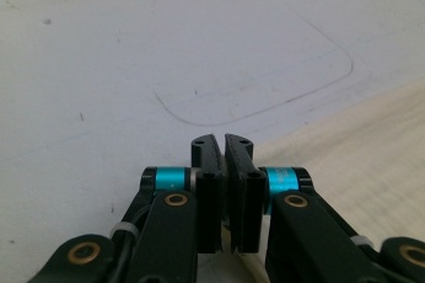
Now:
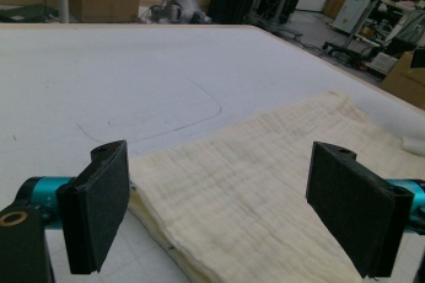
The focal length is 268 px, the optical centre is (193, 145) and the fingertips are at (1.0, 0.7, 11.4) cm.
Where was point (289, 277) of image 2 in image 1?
out of view
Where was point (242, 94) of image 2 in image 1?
[384, 40]
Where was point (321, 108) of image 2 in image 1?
out of view
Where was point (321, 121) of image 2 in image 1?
out of view
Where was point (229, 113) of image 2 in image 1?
[365, 72]
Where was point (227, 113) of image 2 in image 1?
[363, 72]
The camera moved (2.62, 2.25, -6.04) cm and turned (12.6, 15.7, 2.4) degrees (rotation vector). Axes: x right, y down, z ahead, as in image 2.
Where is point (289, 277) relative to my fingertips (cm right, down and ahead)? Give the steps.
In image 1: out of view, so can't triangulate
Depth ≈ 15.0 cm
Right of the camera = (x - centre x) × depth / focal length = (289 - 193) × 15.0 / 268 = 5.4 cm
Down from the camera = (y - centre y) × depth / focal length = (277 - 145) × 15.0 / 268 = 7.4 cm
Offset = (right, down, depth) - fingertips = (5.4, 7.4, 15.0) - (1.0, 0.7, 11.4) = (4.4, 6.7, 3.6) cm
Between the fingers? no
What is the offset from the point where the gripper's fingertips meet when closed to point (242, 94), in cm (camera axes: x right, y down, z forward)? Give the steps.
In image 1: (384, 40)
Lens distortion: small
Without the rotation = (384, 40) rotated by (-12.6, -15.7, -2.4) degrees = (280, 108)
Parallax in x = 280 - 242 = 38 px
Pixels from centre = 280 - 193 = 87 px
Depth = (focal length × move right - pixels from centre × move ahead) / parallax = (268 × 2.62 - 87 × (-6.04)) / 38 = (702.16 - (-525.48)) / 38 = 1227.64 / 38 = 32.3 cm
Right of the camera = (x - centre x) × depth / focal length = (242 - 193) × 32.3 / 268 = 5.9 cm
Down from the camera = (y - centre y) × depth / focal length = (94 - 145) × 32.3 / 268 = -6.1 cm
Offset = (right, down, depth) - fingertips = (5.9, -6.1, 32.3) - (1.0, 0.7, 11.4) = (4.9, -6.8, 20.9) cm
Between the fingers? no
